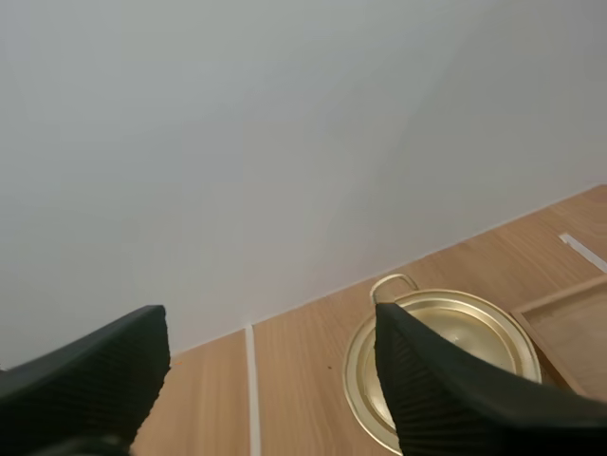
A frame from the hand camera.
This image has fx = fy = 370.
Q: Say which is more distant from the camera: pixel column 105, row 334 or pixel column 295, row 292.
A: pixel column 295, row 292
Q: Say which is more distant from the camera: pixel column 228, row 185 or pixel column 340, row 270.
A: pixel column 340, row 270
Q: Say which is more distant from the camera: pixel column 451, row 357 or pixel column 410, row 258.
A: pixel column 410, row 258
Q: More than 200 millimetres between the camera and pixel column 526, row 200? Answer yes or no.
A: yes
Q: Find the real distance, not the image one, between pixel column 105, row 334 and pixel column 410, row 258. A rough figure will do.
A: approx. 489 millimetres
